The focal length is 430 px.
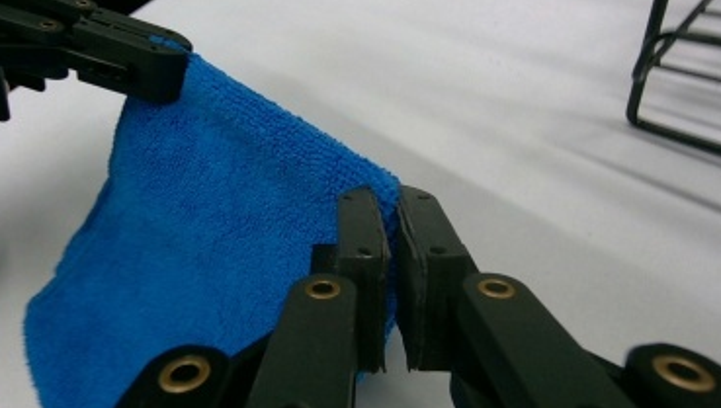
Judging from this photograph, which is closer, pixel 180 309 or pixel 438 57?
pixel 180 309

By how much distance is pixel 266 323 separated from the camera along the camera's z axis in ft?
0.437

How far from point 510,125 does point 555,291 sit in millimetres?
87

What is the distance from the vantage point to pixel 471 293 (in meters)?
0.065

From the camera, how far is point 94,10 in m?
0.170

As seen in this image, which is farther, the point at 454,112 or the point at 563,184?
the point at 454,112

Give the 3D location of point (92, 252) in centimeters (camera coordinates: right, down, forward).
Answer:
(-13.2, 2.4, 20.5)

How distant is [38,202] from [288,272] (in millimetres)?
246

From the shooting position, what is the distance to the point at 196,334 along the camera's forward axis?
0.158 m

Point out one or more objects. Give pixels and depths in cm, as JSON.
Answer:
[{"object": "cloth", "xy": [215, 213], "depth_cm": 16.6}]

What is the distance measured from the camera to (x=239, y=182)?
0.528ft

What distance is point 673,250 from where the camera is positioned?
0.154 metres

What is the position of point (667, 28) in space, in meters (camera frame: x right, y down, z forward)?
(0.156, -0.089, 0.217)

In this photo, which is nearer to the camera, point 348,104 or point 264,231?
point 264,231

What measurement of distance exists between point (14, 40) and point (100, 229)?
0.095 m

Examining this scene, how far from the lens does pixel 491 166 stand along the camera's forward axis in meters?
0.196

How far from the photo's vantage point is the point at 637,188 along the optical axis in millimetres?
171

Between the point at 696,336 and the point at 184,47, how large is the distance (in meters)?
0.210
